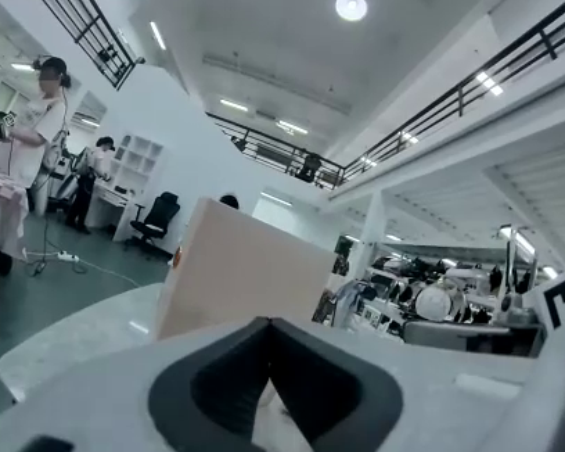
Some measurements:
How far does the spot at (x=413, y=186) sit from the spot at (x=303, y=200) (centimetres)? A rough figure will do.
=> It comes to 313 centimetres.
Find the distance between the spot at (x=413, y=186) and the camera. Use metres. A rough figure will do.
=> 2.57 metres, roughly.
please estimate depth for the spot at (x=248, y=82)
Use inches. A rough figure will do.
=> 247 inches or so.
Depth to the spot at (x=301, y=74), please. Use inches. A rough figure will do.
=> Somewhere near 213 inches.
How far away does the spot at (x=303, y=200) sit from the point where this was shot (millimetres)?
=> About 5453 millimetres from the camera.
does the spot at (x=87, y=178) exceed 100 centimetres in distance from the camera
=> Yes.
